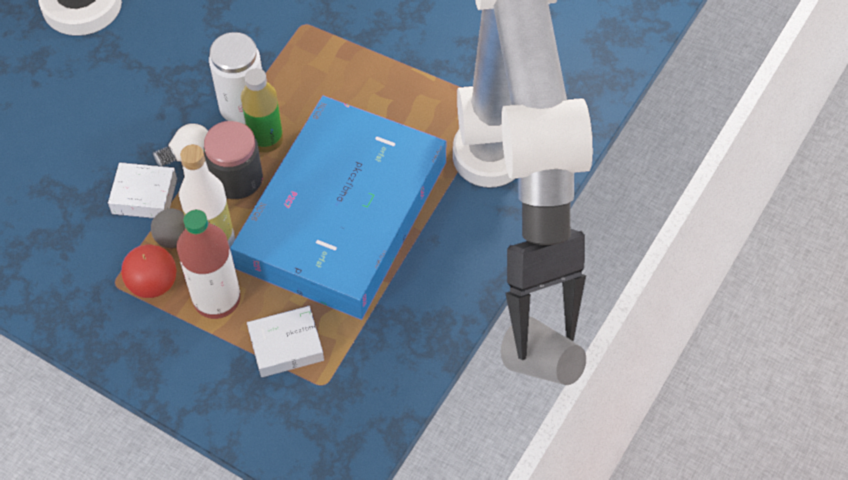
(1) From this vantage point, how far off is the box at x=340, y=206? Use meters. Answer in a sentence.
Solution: It's about 1.99 m away.
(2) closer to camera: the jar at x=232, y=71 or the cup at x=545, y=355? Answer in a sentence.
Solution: That's the cup.
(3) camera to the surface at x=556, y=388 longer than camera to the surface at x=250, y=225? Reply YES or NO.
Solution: YES
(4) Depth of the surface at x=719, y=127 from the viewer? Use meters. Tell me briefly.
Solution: Estimated at 2.99 m.
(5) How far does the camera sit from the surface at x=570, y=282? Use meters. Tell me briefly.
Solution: 1.67 m from the camera.
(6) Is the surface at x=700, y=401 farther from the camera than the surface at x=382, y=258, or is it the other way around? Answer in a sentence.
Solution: The surface at x=700, y=401 is deeper.
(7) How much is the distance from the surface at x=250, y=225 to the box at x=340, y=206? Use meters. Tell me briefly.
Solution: About 0.13 m.
